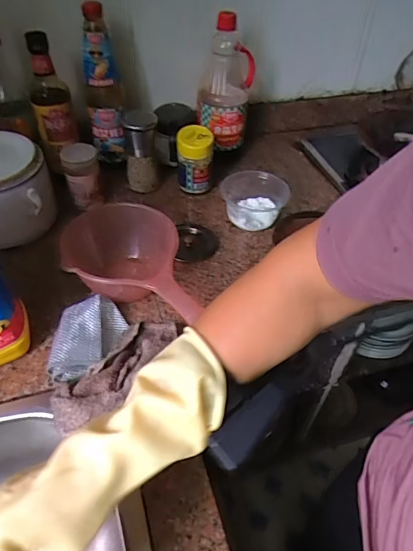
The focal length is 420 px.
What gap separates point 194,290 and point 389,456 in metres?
0.334

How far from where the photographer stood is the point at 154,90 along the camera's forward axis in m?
1.015

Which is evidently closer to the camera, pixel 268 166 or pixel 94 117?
pixel 94 117

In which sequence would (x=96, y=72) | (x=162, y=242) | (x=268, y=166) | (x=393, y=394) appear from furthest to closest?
(x=393, y=394) → (x=268, y=166) → (x=96, y=72) → (x=162, y=242)

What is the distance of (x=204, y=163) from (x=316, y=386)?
553mm

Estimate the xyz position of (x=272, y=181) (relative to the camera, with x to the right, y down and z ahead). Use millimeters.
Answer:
(119, -170, 755)

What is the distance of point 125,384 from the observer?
477mm

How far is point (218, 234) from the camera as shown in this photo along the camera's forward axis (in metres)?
0.715

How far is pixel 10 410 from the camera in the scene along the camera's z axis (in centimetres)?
49.0

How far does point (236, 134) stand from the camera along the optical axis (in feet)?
2.712

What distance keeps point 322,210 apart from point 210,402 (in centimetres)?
56.0

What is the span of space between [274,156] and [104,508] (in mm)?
790

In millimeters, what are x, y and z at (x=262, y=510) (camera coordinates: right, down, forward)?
(147, 619, 1084)

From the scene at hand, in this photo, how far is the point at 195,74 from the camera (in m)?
0.904

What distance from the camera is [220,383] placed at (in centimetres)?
30.7

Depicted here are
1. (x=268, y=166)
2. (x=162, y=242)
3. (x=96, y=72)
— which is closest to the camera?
(x=162, y=242)

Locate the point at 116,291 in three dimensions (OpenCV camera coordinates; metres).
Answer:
(-0.119, 0.021, 0.549)

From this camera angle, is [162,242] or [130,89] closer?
[162,242]

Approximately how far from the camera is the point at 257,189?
787 millimetres

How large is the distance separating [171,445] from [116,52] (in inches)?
29.48

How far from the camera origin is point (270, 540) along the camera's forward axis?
107.0 centimetres

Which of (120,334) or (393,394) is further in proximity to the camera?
(393,394)

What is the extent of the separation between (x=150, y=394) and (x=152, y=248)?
369 millimetres
